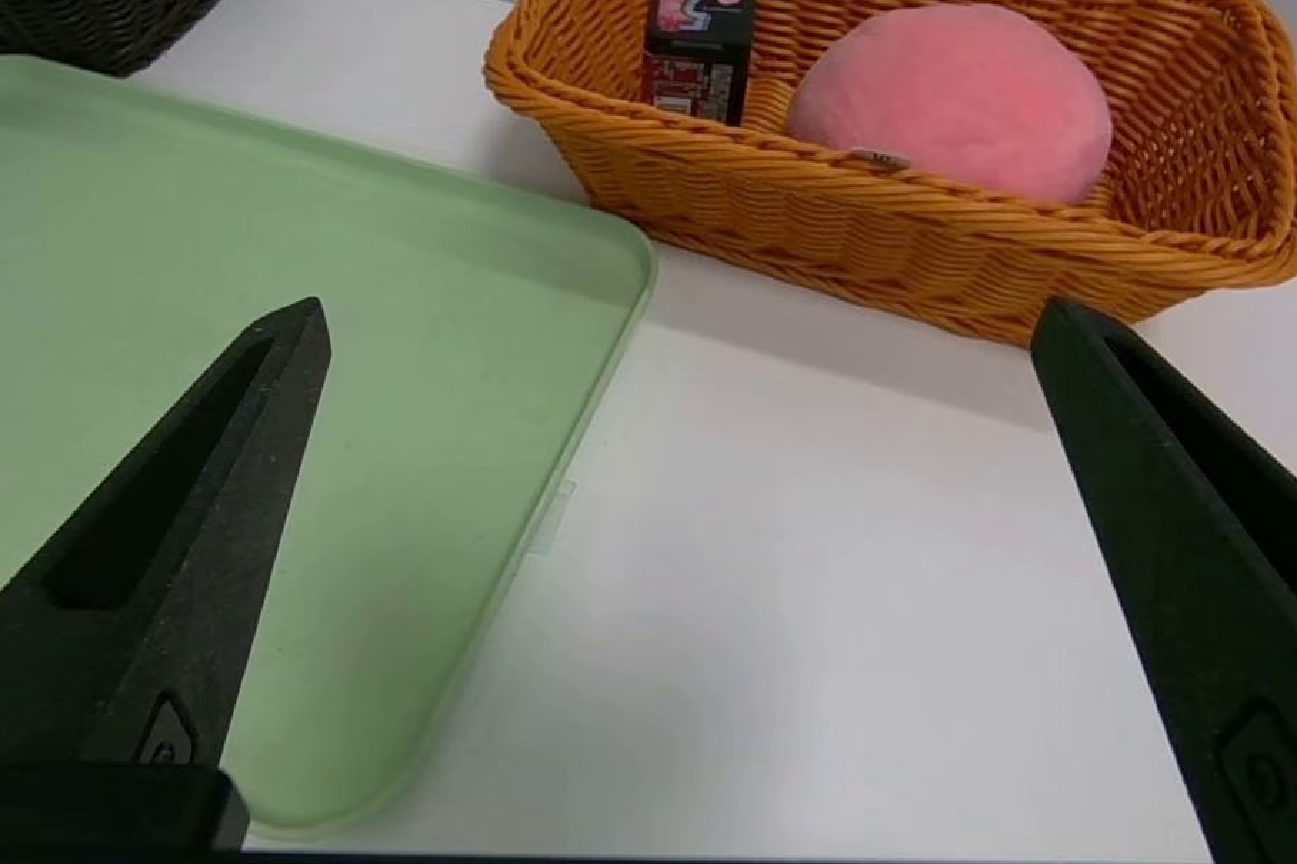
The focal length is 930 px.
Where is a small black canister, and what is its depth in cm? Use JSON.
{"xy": [697, 47], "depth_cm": 34.6}
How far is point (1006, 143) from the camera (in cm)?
31.9
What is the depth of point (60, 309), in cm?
37.6
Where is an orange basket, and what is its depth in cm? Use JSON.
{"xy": [1233, 62], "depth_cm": 37.9}
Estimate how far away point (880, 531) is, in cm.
32.1
